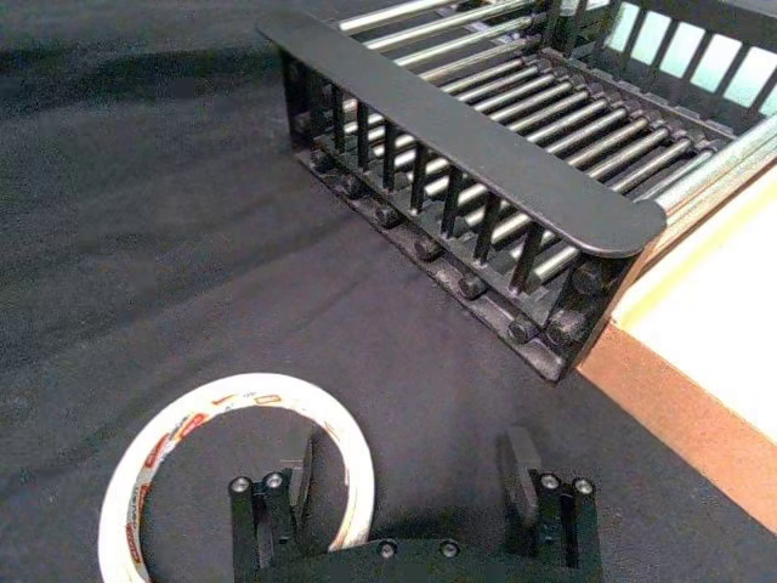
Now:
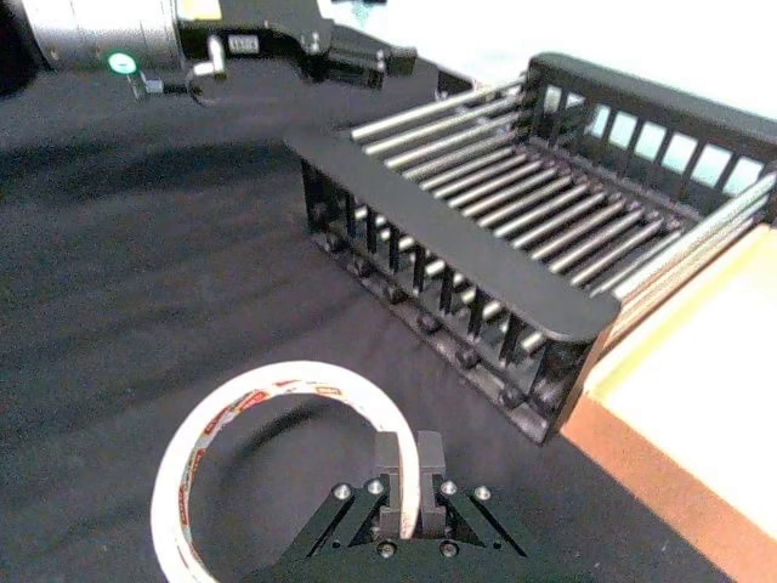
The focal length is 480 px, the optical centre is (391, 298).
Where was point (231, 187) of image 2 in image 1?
[202, 100]
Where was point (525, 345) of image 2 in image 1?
[538, 273]
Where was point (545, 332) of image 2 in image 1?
[578, 245]
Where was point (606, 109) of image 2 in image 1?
[633, 11]
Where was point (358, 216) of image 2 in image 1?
[348, 130]
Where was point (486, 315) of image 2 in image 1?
[495, 239]
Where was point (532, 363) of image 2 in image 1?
[547, 292]
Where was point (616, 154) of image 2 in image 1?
[639, 68]
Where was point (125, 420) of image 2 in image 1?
[77, 356]
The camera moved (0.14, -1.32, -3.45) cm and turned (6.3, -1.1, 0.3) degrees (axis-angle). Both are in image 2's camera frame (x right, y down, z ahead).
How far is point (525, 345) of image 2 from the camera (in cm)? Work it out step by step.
In image 1: (538, 273)
Lens distortion: small
With the camera's turn undone = (538, 273) rotated by (-6.3, 1.1, -0.3) degrees = (548, 325)
Disparity in x = 548 - 525 = 23 px
Pixels from centre = 548 - 391 = 157 px
Depth = (focal length * move right - pixels from centre * move ahead) / disparity = (480 * 0.14 - 157 * (-3.45)) / 23 = (67.2 - (-541.65)) / 23 = 608.85 / 23 = 26.5 cm
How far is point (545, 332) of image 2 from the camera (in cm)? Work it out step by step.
In image 1: (578, 245)
Lens distortion: small
With the camera's turn undone = (578, 245) rotated by (-6.3, 1.1, -0.3) degrees = (587, 297)
Disparity in x = 587 - 545 = 42 px
Pixels from centre = 587 - 391 = 196 px
Depth = (focal length * move right - pixels from centre * move ahead) / disparity = (480 * 0.14 - 196 * (-3.45)) / 42 = (67.2 - (-676.2)) / 42 = 743.4 / 42 = 17.7 cm
